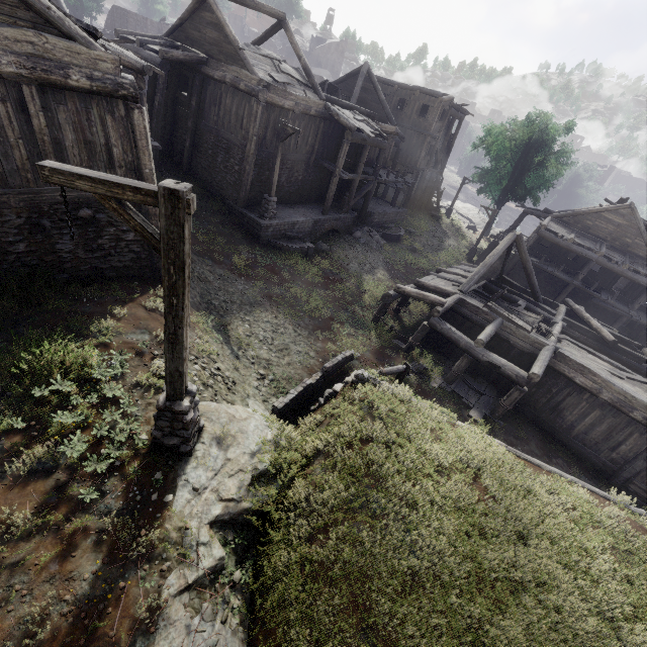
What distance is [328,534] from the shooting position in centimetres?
556

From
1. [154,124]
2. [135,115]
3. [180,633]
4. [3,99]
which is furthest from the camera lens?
[154,124]

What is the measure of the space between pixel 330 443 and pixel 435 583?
2.97 m

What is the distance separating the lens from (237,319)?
12992 mm

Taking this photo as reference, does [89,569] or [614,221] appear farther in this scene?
[614,221]

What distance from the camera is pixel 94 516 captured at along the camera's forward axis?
4945mm

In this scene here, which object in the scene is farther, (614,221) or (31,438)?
(614,221)

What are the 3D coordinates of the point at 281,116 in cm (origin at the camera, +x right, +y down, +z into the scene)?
(-224, -1101, 1723)

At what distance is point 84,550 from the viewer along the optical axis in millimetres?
4598

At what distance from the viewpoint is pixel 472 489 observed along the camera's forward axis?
6.50 meters

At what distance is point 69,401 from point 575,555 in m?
9.96

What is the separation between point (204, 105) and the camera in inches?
707

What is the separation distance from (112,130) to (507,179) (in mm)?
40589

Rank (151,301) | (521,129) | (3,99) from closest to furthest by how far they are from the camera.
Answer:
(3,99) → (151,301) → (521,129)

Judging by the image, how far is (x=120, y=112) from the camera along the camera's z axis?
7832 millimetres

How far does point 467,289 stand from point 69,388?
52.6 feet

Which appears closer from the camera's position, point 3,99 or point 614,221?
point 3,99

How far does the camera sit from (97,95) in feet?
24.2

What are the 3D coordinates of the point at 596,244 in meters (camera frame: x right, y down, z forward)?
(21.82, -6.33, 25.81)

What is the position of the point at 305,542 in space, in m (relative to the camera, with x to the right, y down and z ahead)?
(-0.30, 3.72, 5.50)

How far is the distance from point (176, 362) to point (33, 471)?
2.95 m

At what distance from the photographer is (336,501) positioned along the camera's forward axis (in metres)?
5.84

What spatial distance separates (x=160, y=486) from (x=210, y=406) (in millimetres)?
1928
